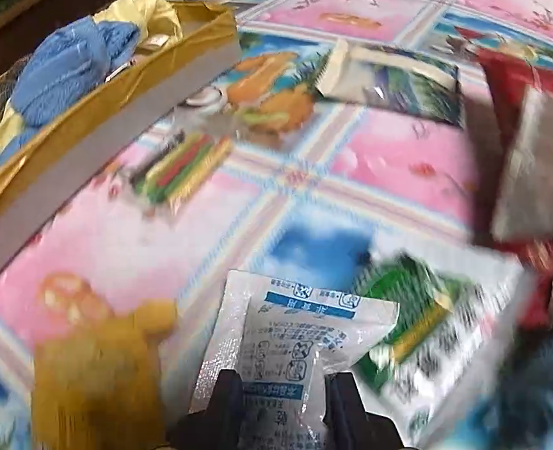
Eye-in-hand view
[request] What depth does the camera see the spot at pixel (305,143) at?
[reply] Around 20.6 centimetres.
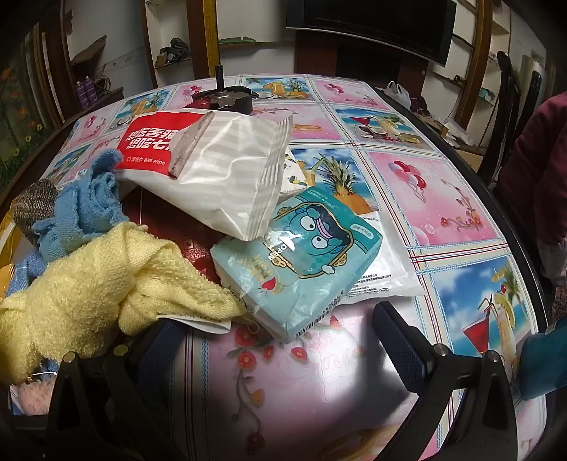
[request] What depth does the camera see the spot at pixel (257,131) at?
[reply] Around 9.8 centimetres.
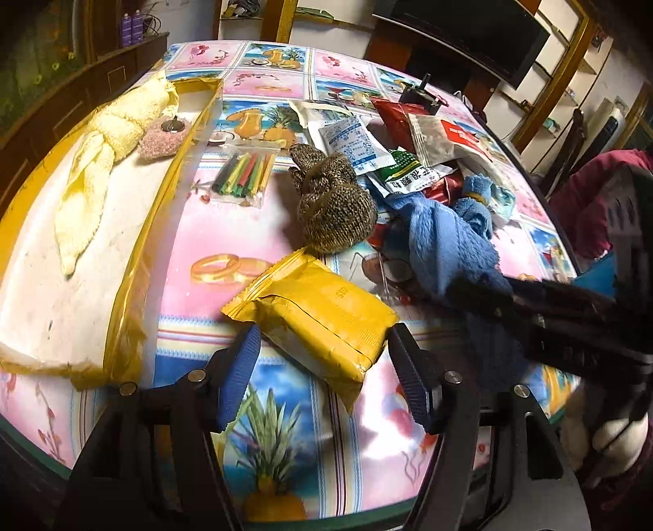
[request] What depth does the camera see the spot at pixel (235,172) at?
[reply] Around 17.9 centimetres.
